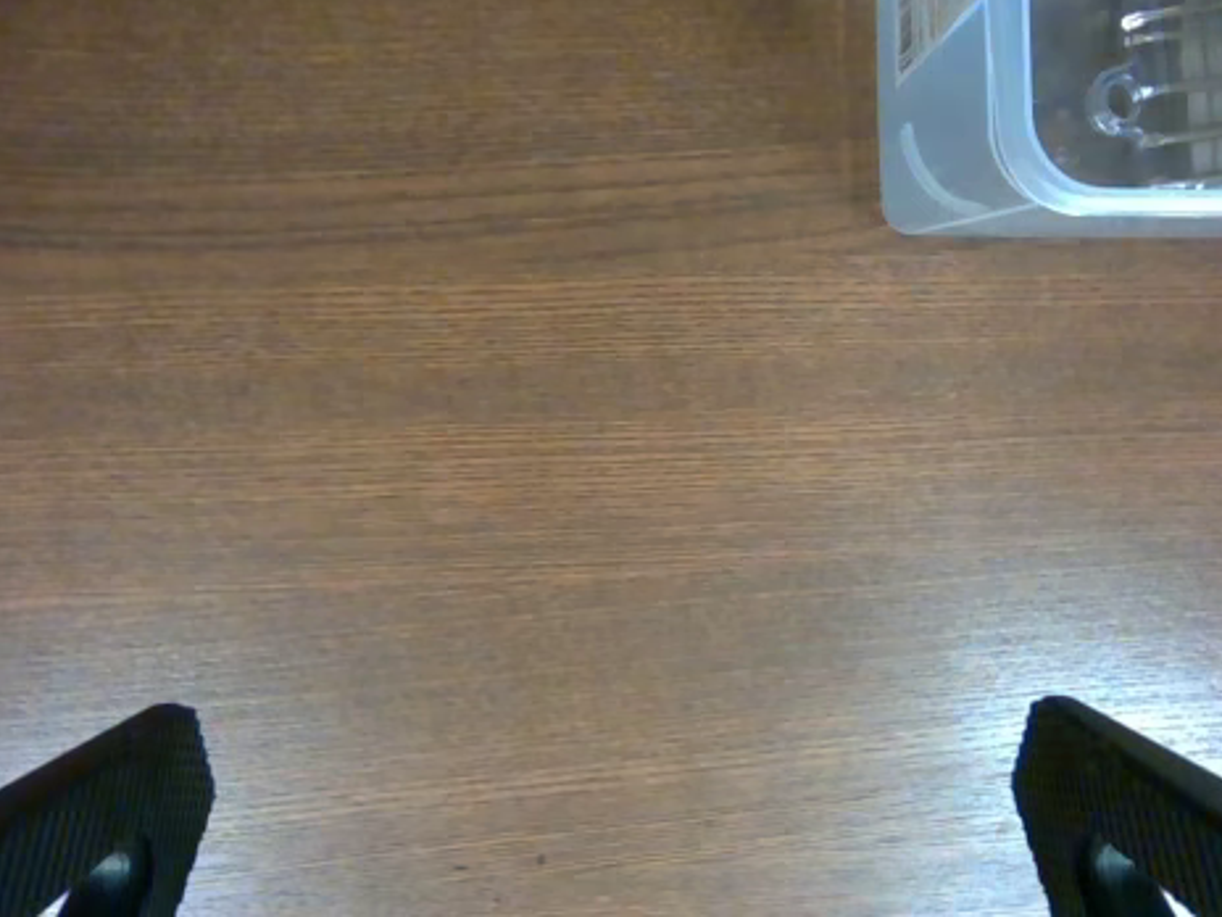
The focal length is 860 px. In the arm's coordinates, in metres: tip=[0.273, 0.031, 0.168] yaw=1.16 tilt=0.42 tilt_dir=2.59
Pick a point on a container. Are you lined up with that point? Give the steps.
Container: pixel (1004, 164)
Going straight down, the gripper lands at: (579, 525)
Gap right in the picture ≈ 0.090 m
Gap up in the picture ≈ 0.092 m
Picture right, in the arm's axes = (cos(yaw), sin(yaw)) = (cos(1.16), sin(1.16)) = (0.399, 0.917)
Picture up, in the arm's axes = (-sin(yaw), cos(yaw)) = (-0.917, 0.399)
Move = gap right × picture right + gap up × picture up = 0.090 × (0.399, 0.917) + 0.092 × (-0.917, 0.399) = (-0.048, 0.119) m
New position = tip + move = (0.273, 0.031) + (-0.048, 0.119) = (0.225, 0.150) m
Length of the move = √((-0.048)² + 0.119²) = 0.128 m
Lined up (within 0.02 m)? 0.128 ≥ 0.02, so no
